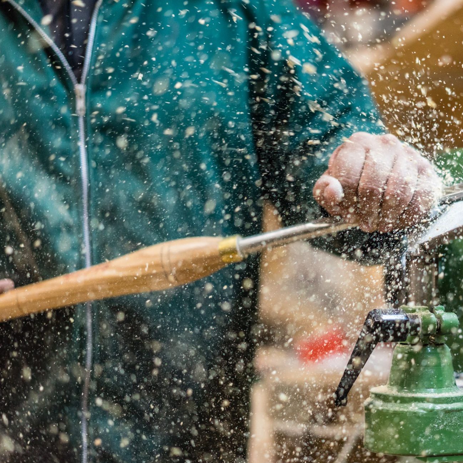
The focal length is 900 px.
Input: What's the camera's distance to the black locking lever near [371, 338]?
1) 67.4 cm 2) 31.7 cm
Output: 1
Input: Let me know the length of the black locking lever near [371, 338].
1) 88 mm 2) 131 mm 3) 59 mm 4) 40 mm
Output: 1
